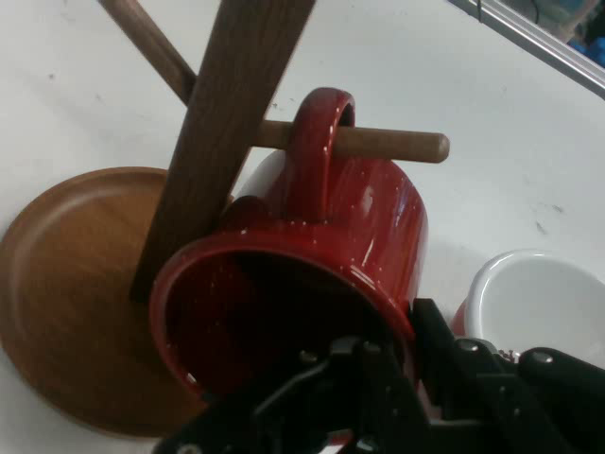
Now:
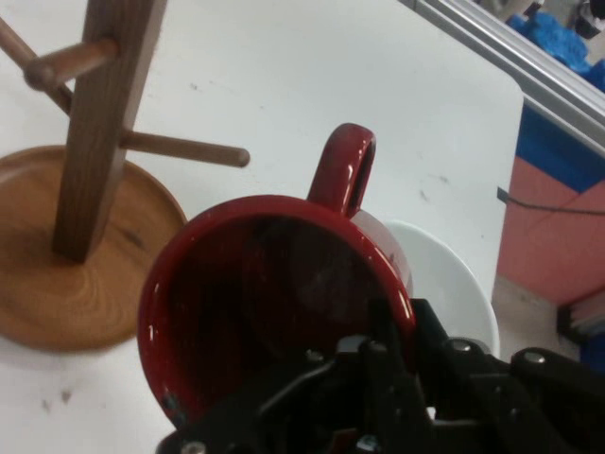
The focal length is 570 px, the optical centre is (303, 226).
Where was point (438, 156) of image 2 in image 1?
[546, 183]
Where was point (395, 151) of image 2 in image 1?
[500, 177]
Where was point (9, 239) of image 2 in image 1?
[75, 285]
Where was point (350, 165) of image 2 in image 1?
moved
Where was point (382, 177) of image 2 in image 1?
[491, 206]
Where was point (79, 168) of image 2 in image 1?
[192, 177]
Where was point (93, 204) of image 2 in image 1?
[199, 230]
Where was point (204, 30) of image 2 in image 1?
hidden
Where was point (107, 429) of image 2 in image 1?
out of view
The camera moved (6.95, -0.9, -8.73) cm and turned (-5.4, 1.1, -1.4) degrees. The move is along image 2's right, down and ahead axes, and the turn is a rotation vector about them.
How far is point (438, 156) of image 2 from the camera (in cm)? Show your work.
In image 1: (546, 183)
Lens distortion: small
Corrected for the turn = (546, 183) rotated by (5.4, -1.1, 1.4) degrees = (537, 135)
Disparity in x = 537 - 438 = 99 px
Pixels from centre = 537 - 303 = 234 px
Depth = (focal length * move right - pixels from centre * move ahead) / disparity = (570 * 6.95 - 234 * (-8.73)) / 99 = (3961.5 - (-2042.82)) / 99 = 6004.32 / 99 = 60.6 cm
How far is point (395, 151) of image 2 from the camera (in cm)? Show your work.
In image 1: (500, 177)
Lens distortion: small
Corrected for the turn = (500, 177) rotated by (5.4, -1.1, 1.4) degrees = (492, 128)
Disparity in x = 492 - 395 = 97 px
Pixels from centre = 492 - 303 = 189 px
Depth = (focal length * move right - pixels from centre * move ahead) / disparity = (570 * 6.95 - 189 * (-8.73)) / 97 = (3961.5 - (-1649.97)) / 97 = 5611.47 / 97 = 57.9 cm
